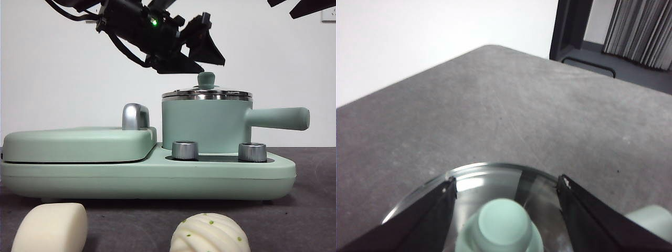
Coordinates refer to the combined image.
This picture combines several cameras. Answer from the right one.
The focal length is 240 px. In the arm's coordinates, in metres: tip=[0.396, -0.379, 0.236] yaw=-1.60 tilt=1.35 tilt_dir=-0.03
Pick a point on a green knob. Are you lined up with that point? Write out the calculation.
Green knob: pixel (504, 226)
Going straight down, the gripper lands at: (509, 202)
Gap right in the picture ≈ -0.003 m
Gap up in the picture ≈ -0.014 m
Picture right, in the arm's axes = (cos(yaw), sin(yaw)) = (cos(-1.60), sin(-1.60)) = (-0.029, -1.000)
Picture up, in the arm's axes = (-sin(yaw), cos(yaw)) = (1.000, -0.029)
Move = gap right · picture right + gap up · picture up = -0.003 · (-0.029, -1.000) + (-0.014) · (1.000, -0.029) = (-0.014, 0.003) m
New position = tip + move = (0.396, -0.379) + (-0.014, 0.003) = (0.382, -0.376) m
Distance to move = √((-0.014)² + 0.003²) = 0.014 m
Lined up (within 0.02 m)? 0.014 < 0.02, so yes
